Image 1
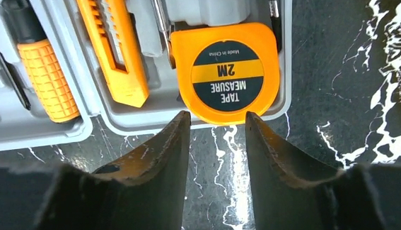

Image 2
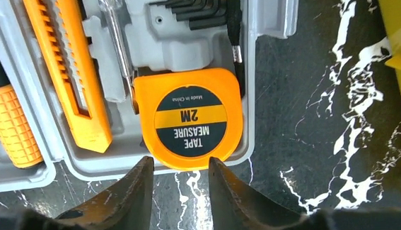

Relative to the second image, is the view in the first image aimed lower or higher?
Lower
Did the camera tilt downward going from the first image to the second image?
No
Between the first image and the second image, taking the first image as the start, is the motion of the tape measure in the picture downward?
Yes
